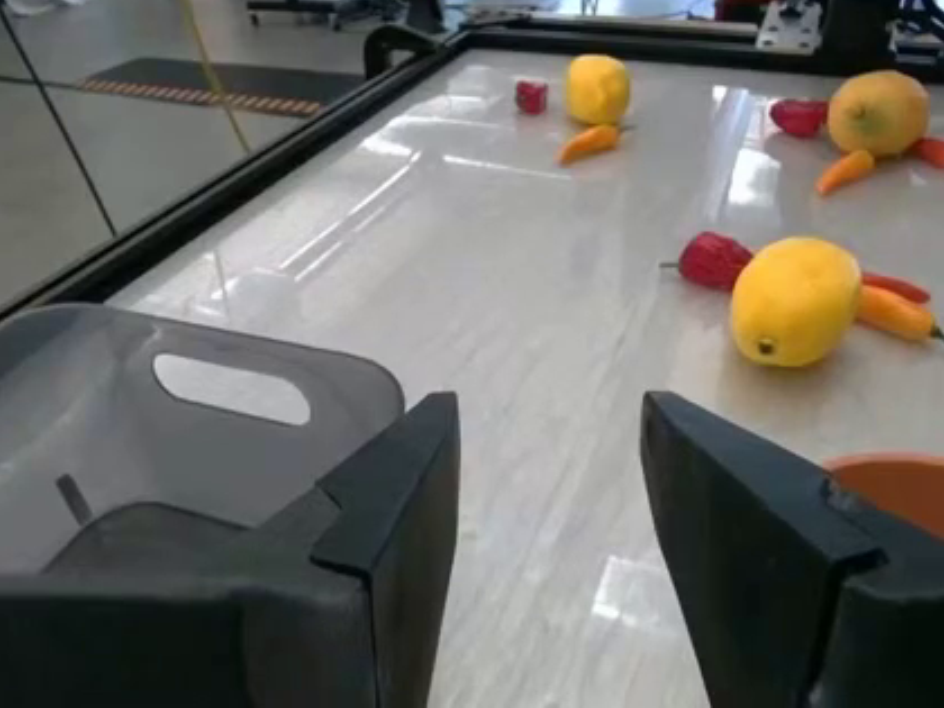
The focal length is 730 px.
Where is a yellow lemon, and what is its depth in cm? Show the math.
Location: (598, 79)
Opposite edges: (567, 89), (628, 89)
Size in the image = 628 − 567 = 61 px
Physical size ≈ 4.6 cm
Depth = focal length × physical size ÷ size in the image = 730 × 4.6 ÷ 61 = 55.0 cm
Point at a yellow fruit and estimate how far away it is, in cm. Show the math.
Location: (799, 284)
Opposite edges: (795, 239), (795, 365)
Size in the image = 365 − 239 = 126 px
Physical size ≈ 5.5 cm
Depth = focal length × physical size ÷ size in the image = 730 × 5.5 ÷ 126 = 31.9 cm
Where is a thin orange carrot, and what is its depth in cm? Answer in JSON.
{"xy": [852, 167], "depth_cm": 46.1}
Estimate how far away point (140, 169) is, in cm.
276.9
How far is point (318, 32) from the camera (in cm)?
417.5
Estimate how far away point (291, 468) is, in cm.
23.3
